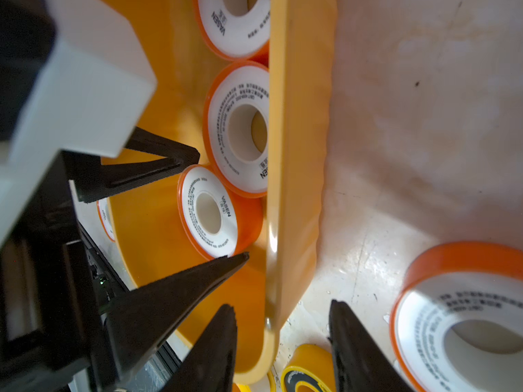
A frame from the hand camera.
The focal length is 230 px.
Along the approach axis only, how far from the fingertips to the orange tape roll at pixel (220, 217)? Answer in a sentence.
The approach-axis offset between the TCP and the orange tape roll at pixel (220, 217) is 8.0 cm.
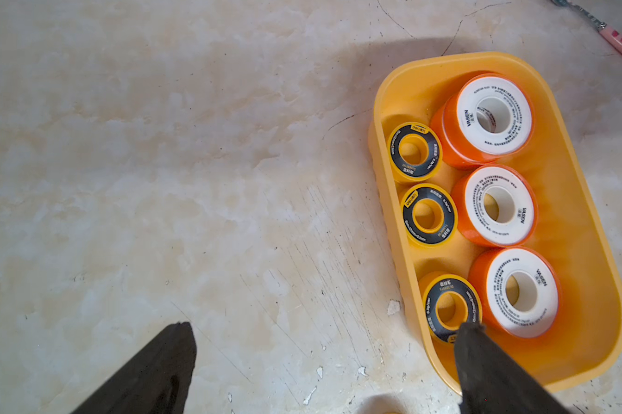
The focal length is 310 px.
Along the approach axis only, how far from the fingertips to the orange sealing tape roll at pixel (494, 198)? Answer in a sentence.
The approach-axis offset between the TCP and the orange sealing tape roll at pixel (494, 198) is 18.6 cm.
